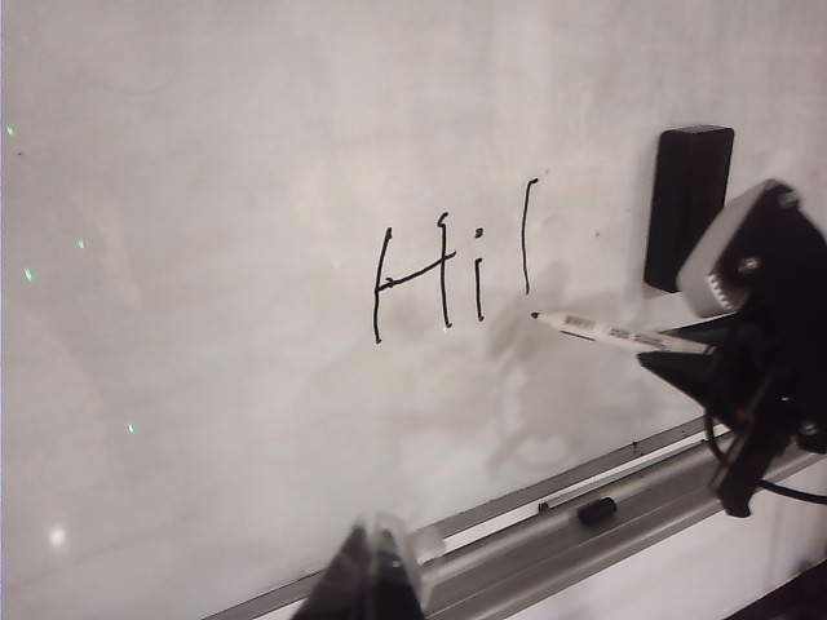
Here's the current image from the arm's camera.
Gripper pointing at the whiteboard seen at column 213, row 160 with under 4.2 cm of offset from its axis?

no

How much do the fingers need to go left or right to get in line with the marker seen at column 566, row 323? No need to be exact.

right by 11 cm

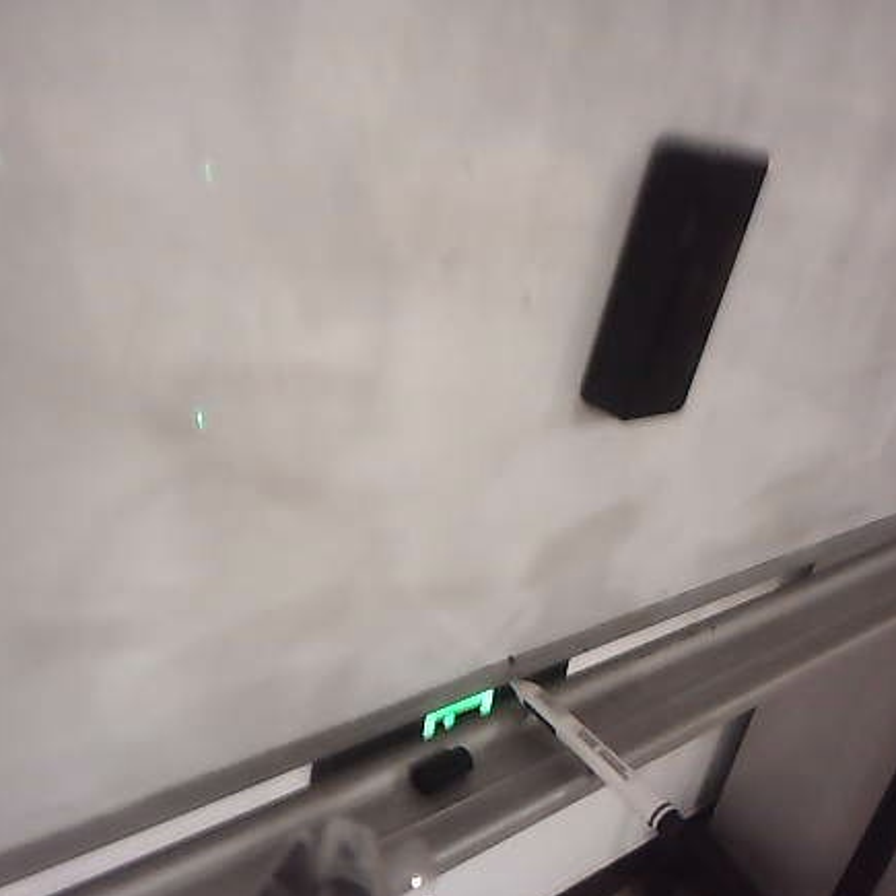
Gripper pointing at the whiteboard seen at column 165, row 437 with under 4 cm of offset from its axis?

no

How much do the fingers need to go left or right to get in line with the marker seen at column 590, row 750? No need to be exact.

right by 11 cm

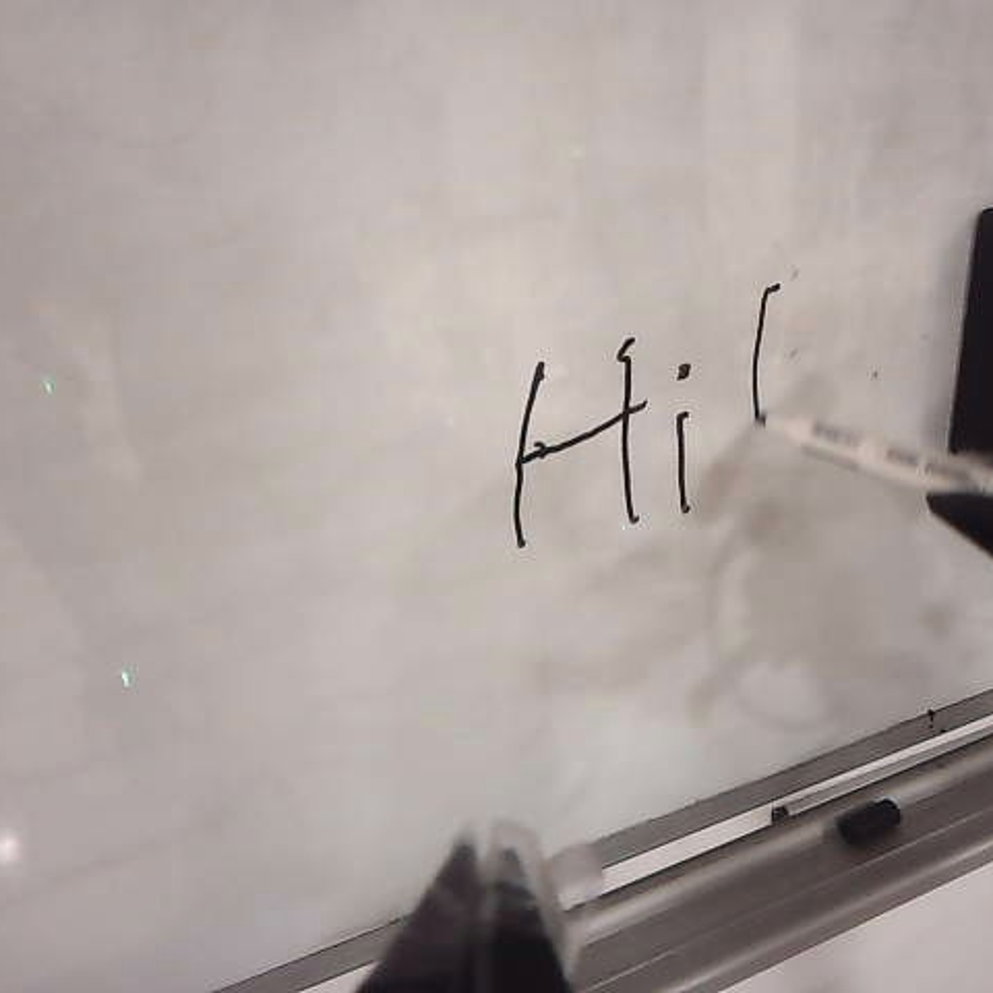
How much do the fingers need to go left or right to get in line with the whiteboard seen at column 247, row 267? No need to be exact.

left by 10 cm

